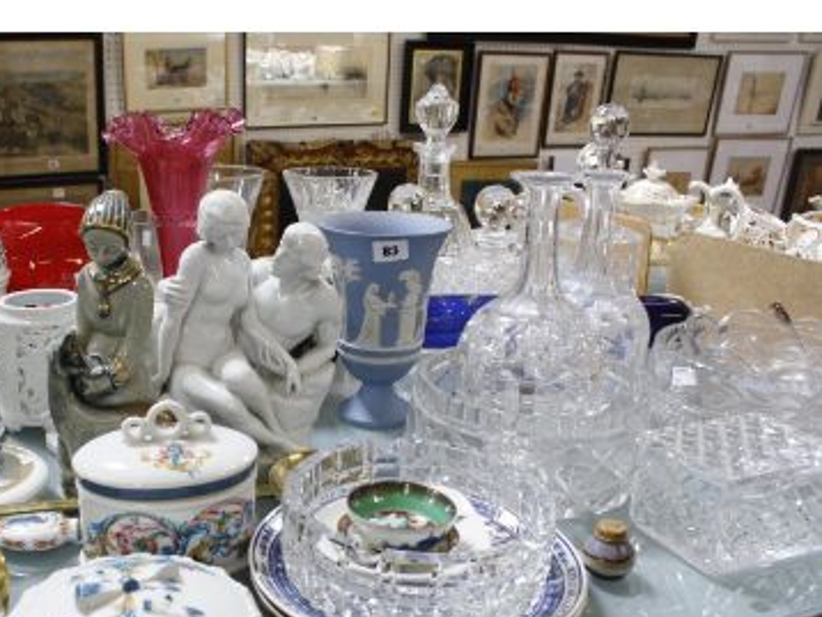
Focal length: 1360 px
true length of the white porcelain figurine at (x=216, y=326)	0.25 meters
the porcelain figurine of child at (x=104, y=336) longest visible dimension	0.28 meters
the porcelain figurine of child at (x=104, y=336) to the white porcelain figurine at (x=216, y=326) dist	0.11 meters
